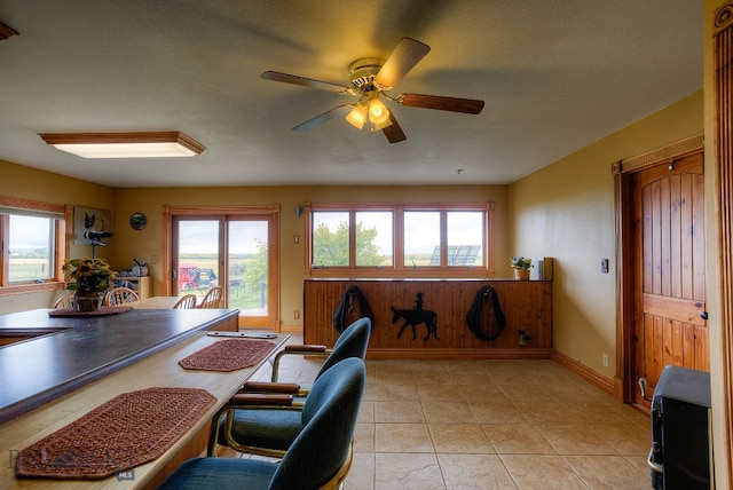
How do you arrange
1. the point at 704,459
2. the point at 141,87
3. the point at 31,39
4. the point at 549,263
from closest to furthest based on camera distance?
the point at 704,459 < the point at 31,39 < the point at 141,87 < the point at 549,263

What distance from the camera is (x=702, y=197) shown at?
229 centimetres

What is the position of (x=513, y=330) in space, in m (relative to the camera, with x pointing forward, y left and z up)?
(4.14, -1.80, -1.04)

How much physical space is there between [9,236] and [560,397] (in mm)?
6462

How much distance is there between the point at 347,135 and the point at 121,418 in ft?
8.85

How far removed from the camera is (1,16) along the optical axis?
5.02ft

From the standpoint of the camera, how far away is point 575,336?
12.0ft

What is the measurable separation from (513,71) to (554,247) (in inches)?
105

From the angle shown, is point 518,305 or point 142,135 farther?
point 518,305

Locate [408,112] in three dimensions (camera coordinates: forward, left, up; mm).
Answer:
(2660, -329, 1041)

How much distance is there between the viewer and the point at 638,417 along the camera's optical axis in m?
2.69

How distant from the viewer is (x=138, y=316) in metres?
2.32

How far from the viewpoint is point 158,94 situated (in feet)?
7.60

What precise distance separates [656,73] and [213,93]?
9.24 feet

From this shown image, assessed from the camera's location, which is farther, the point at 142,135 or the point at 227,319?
the point at 142,135

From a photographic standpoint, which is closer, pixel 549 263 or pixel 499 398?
pixel 499 398

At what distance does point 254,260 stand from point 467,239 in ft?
11.7

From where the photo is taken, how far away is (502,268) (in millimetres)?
5492

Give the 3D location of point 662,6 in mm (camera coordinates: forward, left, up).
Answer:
(1485, -1301, 1049)

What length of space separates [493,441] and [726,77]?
2306mm

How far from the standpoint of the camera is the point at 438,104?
193 centimetres

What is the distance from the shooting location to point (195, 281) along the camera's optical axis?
226 inches

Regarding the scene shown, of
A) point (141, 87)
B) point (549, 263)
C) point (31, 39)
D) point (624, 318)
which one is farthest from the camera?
point (549, 263)
